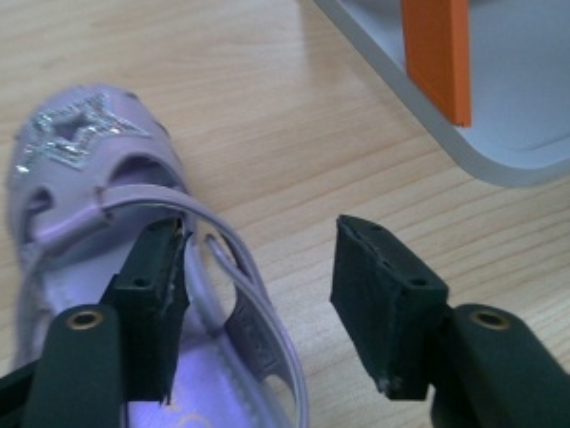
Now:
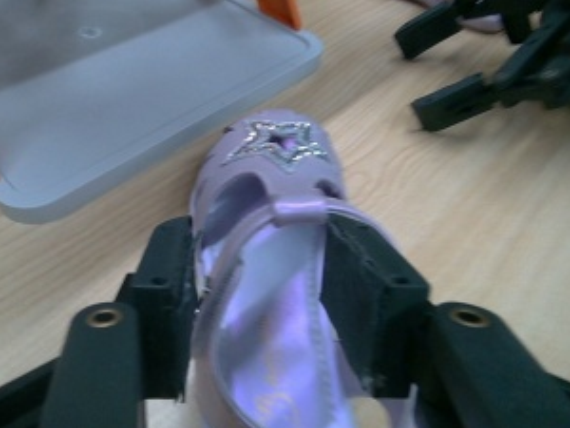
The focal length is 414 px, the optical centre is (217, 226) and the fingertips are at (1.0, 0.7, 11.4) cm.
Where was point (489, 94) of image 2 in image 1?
out of view
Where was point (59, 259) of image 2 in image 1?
[542, 237]
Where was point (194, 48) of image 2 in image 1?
out of view
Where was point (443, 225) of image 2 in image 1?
out of view
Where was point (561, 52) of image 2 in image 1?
out of view
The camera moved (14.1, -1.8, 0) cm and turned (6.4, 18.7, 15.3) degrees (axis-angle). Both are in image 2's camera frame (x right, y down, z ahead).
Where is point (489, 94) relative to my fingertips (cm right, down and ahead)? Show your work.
Match in image 1: out of view, so can't triangulate
Depth by eye ≈ 22.9 cm
Right of the camera ≈ 15.2 cm
Down from the camera ≈ -7.4 cm
From the fingertips = (right, down, depth) − fingertips = (15.2, -7.4, 22.9) − (1.0, 0.7, 11.4) = (14.2, -8.1, 11.5) cm
Between the fingers? no
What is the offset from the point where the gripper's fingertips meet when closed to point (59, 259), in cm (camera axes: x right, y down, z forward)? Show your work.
Match in image 1: (542, 237)
Lens distortion: small
Corrected for the turn = (542, 237) rotated by (-6.4, -18.7, -15.3) degrees = (363, 222)
Disparity in x = 363 − 59 = 304 px
Pixels from centre = 363 − 217 = 146 px
Depth = (focal length × move right − pixels from centre × move ahead) ÷ disparity = (414 × 14.1 − 146 × 0) ÷ 304 = (5837.4 − 0) ÷ 304 = 5837.4 ÷ 304 = 19.2 cm
Right of the camera = (x − centre x) × depth ÷ focal length = (59 − 217) × 19.2 ÷ 414 = -7.3 cm
Down from the camera = (y − centre y) × depth ÷ focal length = (259 − 226) × 19.2 ÷ 414 = 1.5 cm
From the fingertips = (right, down, depth) − fingertips = (-7.3, 1.5, 19.2) − (1.0, 0.7, 11.4) = (-8.3, 0.8, 7.8) cm
Between the fingers? no
